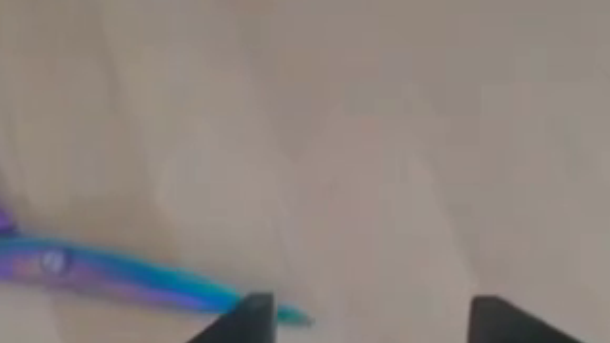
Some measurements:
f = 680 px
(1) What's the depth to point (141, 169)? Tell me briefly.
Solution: That's 24 cm.
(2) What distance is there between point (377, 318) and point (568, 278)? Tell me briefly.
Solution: Estimated: 7 cm.
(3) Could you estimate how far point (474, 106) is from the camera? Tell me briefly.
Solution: 24 cm or so.
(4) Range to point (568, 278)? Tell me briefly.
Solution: Roughly 22 cm.
